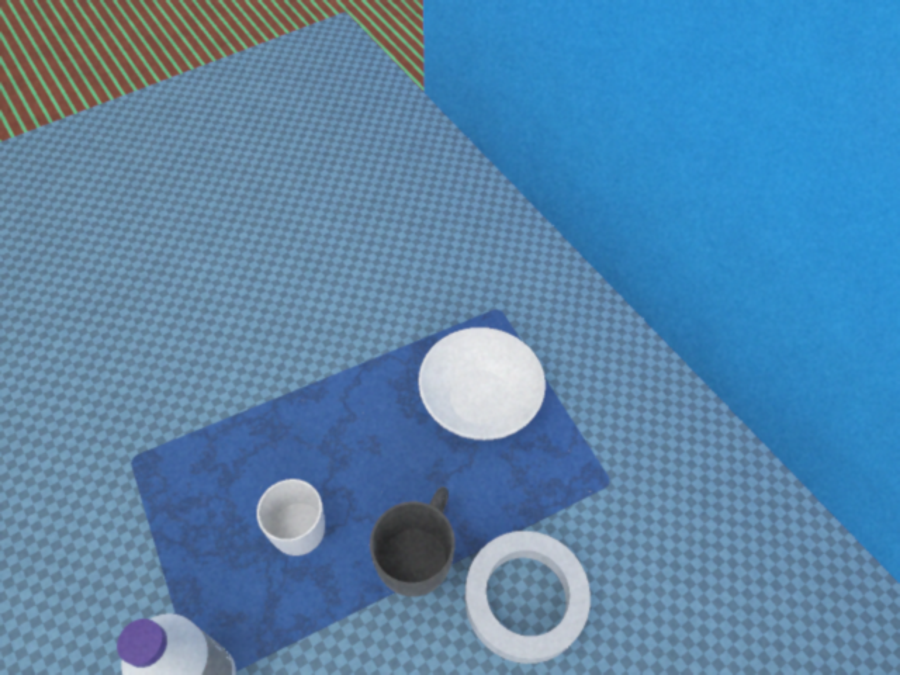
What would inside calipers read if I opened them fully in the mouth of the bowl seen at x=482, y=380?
13 centimetres
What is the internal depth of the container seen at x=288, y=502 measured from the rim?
5 centimetres
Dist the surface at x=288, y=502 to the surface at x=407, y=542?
12 centimetres
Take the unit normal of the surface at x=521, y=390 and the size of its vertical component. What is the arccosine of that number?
37 degrees
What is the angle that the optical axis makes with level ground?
58 degrees
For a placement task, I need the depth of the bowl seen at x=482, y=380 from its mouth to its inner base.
3 centimetres
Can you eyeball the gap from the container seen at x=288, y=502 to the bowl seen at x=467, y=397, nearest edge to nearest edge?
14 centimetres
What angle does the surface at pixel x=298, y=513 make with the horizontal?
0 degrees
